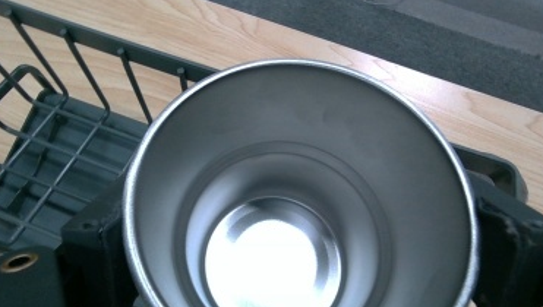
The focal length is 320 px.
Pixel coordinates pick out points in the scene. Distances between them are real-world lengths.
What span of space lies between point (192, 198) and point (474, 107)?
10.26 inches

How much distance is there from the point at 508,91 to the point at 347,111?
1399 millimetres

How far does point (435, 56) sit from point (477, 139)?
1.16 metres

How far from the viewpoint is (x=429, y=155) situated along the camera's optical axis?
0.07 metres

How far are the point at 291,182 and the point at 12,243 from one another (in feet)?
0.53

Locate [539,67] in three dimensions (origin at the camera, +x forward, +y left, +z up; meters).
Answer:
(1.251, -1.038, 0.332)

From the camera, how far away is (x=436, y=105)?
0.854ft

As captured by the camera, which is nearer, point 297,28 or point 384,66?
point 384,66

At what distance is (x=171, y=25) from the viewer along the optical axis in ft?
0.93

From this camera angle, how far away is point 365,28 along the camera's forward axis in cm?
128.6

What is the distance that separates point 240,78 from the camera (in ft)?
0.26

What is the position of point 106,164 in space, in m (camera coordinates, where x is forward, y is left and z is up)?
(0.176, 0.093, -0.006)

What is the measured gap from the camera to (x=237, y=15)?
0.30 m

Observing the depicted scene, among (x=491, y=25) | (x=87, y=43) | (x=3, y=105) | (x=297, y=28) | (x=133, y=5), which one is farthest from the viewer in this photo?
(x=491, y=25)

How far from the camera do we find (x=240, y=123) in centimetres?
8.9

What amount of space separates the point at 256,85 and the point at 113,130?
0.13 meters

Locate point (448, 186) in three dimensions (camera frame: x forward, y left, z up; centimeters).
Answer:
(7.1, -3.9, -0.7)

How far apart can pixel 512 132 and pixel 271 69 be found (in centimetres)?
25.8

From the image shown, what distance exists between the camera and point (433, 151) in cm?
7.3

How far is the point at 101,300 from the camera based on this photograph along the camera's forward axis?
0.216ft

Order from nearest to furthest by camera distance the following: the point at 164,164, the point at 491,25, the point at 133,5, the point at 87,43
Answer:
the point at 164,164, the point at 87,43, the point at 133,5, the point at 491,25

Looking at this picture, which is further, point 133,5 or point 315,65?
point 133,5

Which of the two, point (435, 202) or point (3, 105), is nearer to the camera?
point (435, 202)
